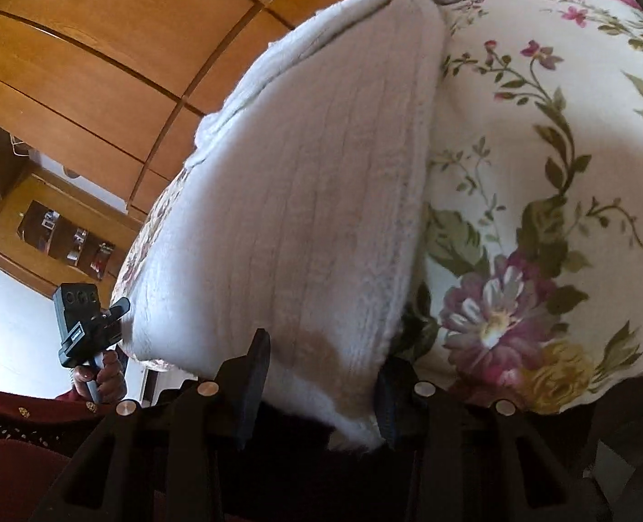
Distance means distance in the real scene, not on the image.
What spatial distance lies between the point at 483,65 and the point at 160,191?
4.136 ft

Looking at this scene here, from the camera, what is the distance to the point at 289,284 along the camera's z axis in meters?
0.115

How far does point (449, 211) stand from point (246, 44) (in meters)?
0.694

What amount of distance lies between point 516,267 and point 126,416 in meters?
0.121

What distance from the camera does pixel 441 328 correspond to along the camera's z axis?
0.274ft

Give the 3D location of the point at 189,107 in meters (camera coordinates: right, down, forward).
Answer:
(-0.389, -0.466, 0.681)

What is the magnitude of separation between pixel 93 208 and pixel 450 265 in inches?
110.45

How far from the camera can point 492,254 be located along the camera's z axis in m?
0.071

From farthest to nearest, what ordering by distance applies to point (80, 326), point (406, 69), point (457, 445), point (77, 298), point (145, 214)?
point (145, 214) > point (77, 298) > point (80, 326) > point (406, 69) > point (457, 445)

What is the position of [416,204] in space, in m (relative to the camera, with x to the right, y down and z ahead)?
(0.030, -0.018, 0.084)

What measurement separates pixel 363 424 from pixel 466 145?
108 mm

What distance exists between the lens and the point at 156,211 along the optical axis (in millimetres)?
760

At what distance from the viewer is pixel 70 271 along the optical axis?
2.391 metres

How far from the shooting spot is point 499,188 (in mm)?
70

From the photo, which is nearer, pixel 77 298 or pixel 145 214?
pixel 77 298

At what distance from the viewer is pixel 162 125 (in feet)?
2.417

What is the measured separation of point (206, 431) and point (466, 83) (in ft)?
0.472

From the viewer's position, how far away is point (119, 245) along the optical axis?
2.204m

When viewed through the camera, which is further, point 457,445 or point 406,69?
point 406,69

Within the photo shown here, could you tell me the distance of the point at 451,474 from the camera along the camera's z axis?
0.047m

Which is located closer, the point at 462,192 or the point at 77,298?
the point at 462,192

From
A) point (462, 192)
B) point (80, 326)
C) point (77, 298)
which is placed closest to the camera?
point (462, 192)

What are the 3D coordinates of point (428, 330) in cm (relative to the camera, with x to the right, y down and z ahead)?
(3.6, 2.3, 8.7)
